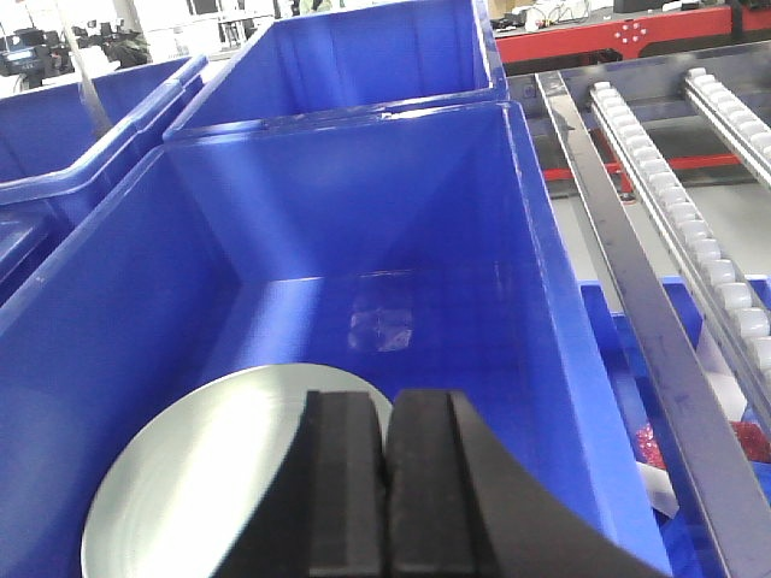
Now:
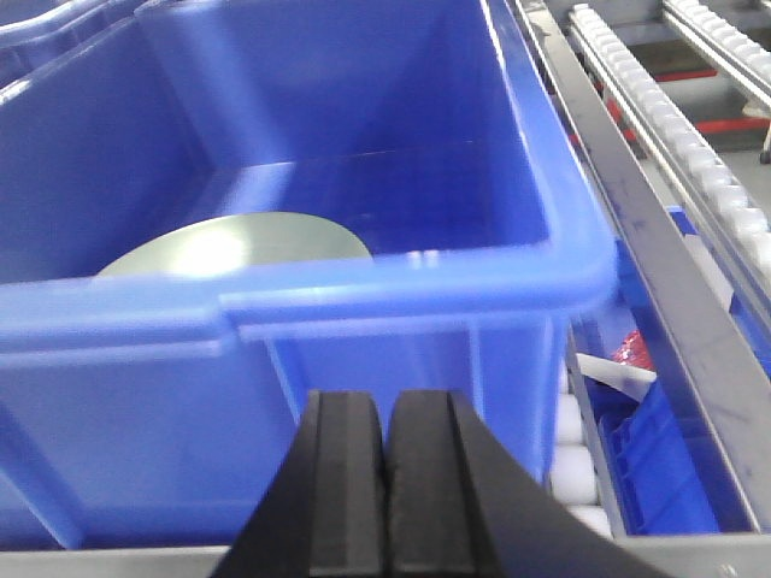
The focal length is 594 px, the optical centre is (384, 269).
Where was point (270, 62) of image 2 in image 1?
[299, 188]
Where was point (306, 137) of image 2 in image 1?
[333, 255]
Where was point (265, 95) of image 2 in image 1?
[293, 218]
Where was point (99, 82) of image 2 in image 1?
[132, 230]
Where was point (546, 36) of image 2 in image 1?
[569, 131]
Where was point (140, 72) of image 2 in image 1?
[170, 205]
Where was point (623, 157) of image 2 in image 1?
[659, 301]
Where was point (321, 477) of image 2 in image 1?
on the gripper
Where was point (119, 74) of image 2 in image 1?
[151, 214]
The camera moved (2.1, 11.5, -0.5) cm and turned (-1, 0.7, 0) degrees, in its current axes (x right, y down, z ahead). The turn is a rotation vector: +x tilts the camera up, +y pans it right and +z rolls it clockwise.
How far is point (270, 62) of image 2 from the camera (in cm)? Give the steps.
Same point in image 1: (299, 188)
Lens distortion: small
With the camera's turn undone = (299, 188) rotated by (1, -0.7, 0) degrees = (291, 177)
Shift in y = 177 - 62 = 115 px
Pixels from centre = 177 - 269 = -92 px
Depth = (focal length * move down - pixels from centre * move ahead) / shift = (594 * 11.5 - (-92) * (-0.5)) / 115 = (6831 - 46) / 115 = 6785 / 115 = 59.0 cm
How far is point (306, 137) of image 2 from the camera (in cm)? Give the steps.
Same point in image 1: (333, 255)
Lens distortion: small
With the camera's turn undone = (333, 255) rotated by (1, -0.7, 0) degrees = (326, 245)
Shift in y = 245 - 137 = 108 px
Pixels from centre = 245 - 269 = -24 px
Depth = (focal length * move down - pixels from centre * move ahead) / shift = (594 * 11.5 - (-24) * (-0.5)) / 108 = (6831 - 12) / 108 = 6819 / 108 = 63.1 cm
